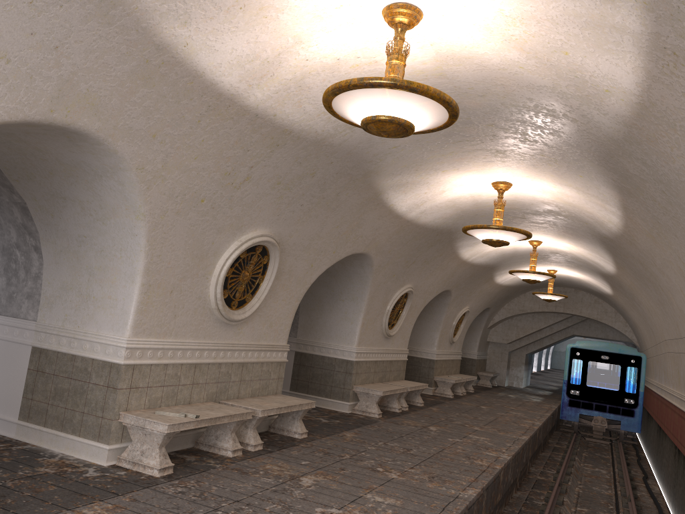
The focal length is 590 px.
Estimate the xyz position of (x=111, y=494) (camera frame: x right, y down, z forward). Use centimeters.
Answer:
(-192, 197, 492)

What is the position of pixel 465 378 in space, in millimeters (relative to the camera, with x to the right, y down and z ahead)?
(3685, 3625, 17714)

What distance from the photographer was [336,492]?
231 inches

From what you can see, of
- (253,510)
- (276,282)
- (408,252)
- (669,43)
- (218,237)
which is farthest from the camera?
(408,252)

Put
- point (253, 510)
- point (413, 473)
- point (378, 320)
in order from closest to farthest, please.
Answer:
point (253, 510), point (413, 473), point (378, 320)

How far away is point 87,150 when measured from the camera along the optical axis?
16.4 ft

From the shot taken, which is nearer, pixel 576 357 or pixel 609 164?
pixel 609 164

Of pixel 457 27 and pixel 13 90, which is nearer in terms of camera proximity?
pixel 13 90

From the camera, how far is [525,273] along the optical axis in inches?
503

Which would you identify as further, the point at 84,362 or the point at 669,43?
the point at 84,362

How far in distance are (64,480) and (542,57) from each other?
17.3 ft

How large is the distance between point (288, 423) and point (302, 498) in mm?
2843

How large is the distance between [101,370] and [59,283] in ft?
3.67

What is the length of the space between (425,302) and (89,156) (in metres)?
10.4

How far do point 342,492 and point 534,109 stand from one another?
13.7ft

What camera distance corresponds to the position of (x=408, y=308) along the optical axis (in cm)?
1325

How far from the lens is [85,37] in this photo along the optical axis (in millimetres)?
3988

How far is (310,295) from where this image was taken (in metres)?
11.7

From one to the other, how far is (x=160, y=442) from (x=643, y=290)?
9.58 meters

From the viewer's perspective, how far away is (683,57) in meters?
3.30

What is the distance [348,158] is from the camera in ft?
23.3

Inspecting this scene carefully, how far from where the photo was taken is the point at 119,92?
14.8ft

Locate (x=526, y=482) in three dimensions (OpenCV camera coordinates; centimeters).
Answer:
(371, 455, 1200)
